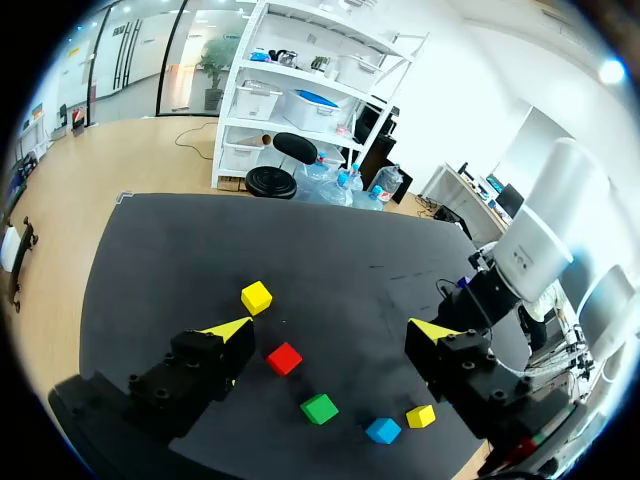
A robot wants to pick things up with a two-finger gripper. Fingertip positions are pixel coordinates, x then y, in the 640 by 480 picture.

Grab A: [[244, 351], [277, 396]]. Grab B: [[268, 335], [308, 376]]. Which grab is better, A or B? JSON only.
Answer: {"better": "B", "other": "misses"}

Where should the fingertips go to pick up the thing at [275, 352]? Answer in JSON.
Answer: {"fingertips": [[268, 346], [296, 375]]}

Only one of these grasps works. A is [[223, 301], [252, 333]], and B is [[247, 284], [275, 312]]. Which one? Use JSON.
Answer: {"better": "B", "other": "misses"}

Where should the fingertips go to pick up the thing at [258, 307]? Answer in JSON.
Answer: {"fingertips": [[243, 285], [267, 319]]}

